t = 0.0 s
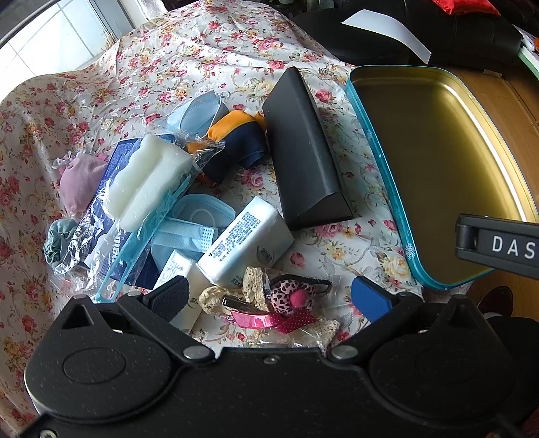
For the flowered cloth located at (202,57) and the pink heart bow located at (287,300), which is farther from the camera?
flowered cloth
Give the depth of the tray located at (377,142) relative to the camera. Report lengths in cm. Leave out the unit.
23.2
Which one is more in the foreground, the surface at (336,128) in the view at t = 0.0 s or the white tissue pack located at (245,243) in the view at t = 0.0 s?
white tissue pack located at (245,243) in the view at t = 0.0 s
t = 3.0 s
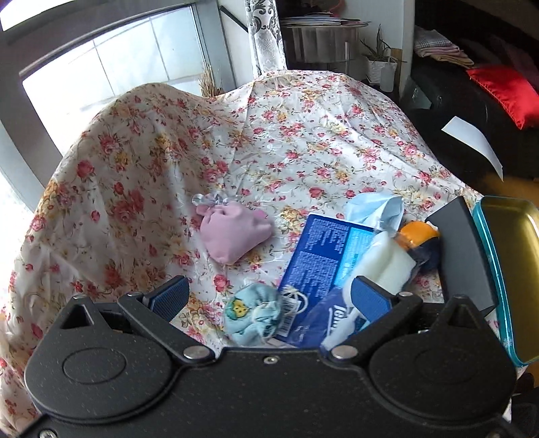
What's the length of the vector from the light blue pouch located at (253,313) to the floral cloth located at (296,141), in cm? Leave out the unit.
36.2
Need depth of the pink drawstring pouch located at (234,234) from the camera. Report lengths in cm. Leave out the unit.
30.6
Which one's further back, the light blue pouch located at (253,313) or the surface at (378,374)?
light blue pouch located at (253,313)
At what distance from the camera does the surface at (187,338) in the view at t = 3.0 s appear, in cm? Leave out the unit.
6.4
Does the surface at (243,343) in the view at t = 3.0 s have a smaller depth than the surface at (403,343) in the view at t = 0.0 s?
no
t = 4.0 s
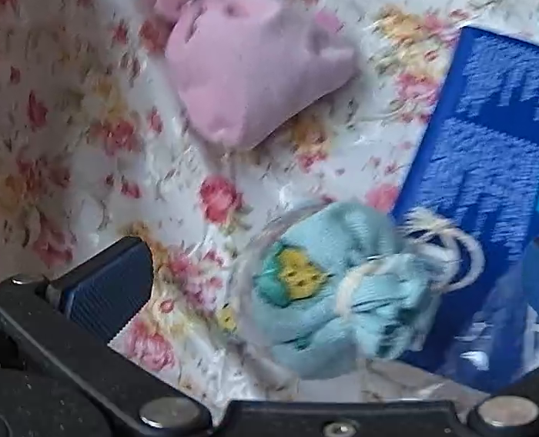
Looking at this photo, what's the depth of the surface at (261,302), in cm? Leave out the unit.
17.3
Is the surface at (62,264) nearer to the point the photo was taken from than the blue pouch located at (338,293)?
no
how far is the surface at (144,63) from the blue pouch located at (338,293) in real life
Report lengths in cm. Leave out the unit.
18.2
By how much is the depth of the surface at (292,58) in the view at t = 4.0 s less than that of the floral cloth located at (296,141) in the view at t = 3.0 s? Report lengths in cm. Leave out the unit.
20.9
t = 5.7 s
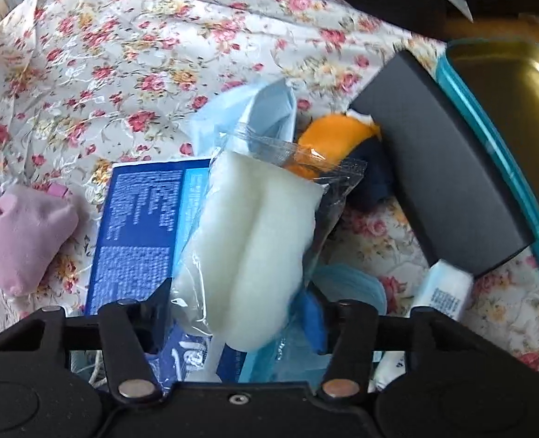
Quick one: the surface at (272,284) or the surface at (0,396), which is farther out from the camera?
surface at (272,284)
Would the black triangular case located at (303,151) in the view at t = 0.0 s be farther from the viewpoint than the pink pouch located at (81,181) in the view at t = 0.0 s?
no
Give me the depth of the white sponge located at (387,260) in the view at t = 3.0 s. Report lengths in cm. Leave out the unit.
21.5
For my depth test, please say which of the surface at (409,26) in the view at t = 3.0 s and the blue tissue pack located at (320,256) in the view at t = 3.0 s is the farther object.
surface at (409,26) in the view at t = 3.0 s
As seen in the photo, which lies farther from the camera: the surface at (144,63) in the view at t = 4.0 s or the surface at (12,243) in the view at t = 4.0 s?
surface at (144,63) in the view at t = 4.0 s
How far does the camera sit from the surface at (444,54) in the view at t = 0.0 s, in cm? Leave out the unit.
67.4
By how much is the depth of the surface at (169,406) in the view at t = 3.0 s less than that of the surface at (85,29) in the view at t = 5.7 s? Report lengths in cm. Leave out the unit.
32.2
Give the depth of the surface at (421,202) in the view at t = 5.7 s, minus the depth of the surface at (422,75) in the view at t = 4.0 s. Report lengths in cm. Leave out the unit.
-7.9
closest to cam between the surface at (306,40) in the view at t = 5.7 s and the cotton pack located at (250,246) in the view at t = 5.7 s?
cotton pack located at (250,246) in the view at t = 5.7 s
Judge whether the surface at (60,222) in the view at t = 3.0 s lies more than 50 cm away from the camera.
no
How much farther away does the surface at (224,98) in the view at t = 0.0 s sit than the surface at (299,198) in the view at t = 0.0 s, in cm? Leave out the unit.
11.0
